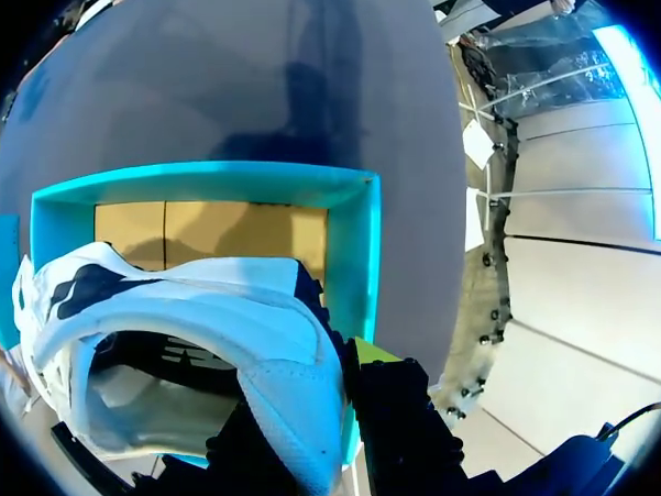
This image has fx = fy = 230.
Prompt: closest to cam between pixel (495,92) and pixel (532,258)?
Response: Pixel (532,258)

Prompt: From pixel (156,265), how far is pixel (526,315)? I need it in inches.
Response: About 73.8in

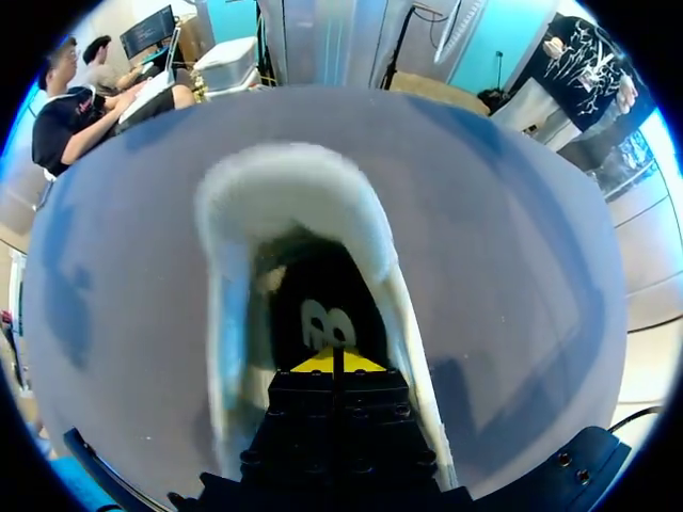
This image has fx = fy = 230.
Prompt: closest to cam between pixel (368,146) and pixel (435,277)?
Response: Pixel (435,277)

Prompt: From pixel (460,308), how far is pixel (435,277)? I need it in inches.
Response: About 1.3in

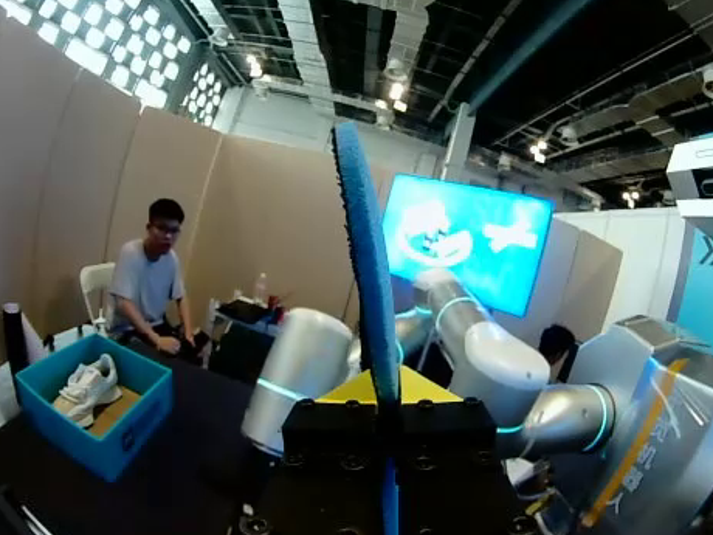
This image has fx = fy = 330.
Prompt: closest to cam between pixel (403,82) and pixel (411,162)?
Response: Pixel (403,82)

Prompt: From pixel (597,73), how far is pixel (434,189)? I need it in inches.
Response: About 164.3in

